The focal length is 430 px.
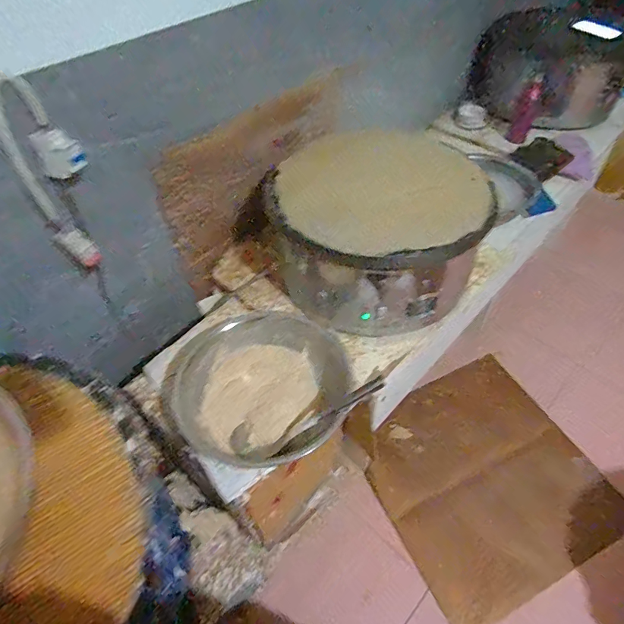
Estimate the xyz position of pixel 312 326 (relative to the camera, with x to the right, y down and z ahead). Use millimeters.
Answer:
(1, 37, 1088)

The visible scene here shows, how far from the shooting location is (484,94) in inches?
66.10

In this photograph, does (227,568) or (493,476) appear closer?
(227,568)

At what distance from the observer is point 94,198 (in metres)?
0.972

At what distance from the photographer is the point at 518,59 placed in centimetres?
161.8

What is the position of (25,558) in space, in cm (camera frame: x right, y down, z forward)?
(-35.4, 30.5, 53.1)

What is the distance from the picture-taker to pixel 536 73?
161.5 centimetres

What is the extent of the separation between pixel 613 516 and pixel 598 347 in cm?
91.7

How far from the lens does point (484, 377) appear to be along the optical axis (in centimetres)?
158.0

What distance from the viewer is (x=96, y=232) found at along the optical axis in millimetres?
1023

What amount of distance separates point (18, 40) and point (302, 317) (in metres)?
0.751

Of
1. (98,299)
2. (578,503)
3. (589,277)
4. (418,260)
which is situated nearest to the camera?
(418,260)

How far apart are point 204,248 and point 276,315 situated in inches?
13.02

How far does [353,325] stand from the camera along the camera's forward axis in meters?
1.091

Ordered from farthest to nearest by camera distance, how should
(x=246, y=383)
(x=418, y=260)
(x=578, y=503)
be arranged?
(x=578, y=503) → (x=246, y=383) → (x=418, y=260)

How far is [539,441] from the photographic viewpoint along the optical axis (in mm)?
1395

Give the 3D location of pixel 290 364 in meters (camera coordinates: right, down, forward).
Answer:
(-0.053, 0.126, 1.044)

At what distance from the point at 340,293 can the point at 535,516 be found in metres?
0.929

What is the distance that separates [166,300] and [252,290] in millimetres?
264

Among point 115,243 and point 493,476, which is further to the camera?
point 493,476

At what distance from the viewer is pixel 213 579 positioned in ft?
3.562

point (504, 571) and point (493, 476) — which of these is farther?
point (493, 476)

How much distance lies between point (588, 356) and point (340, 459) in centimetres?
131.8
